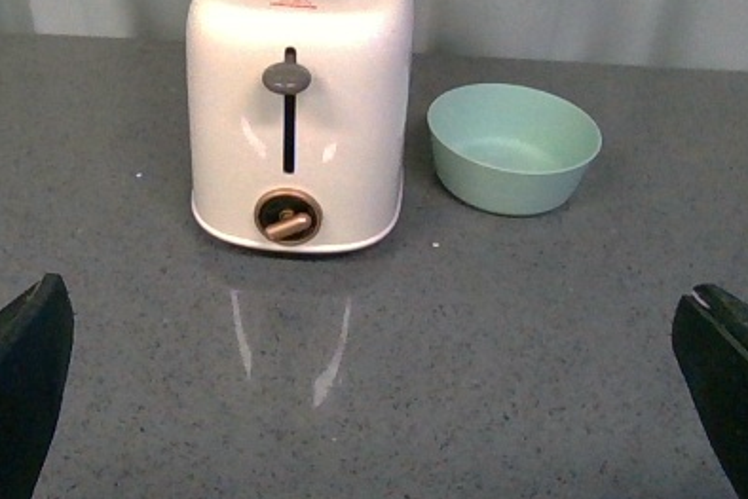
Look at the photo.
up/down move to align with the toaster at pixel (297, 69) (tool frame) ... down 3 inches
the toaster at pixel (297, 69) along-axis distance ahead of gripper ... 10 inches
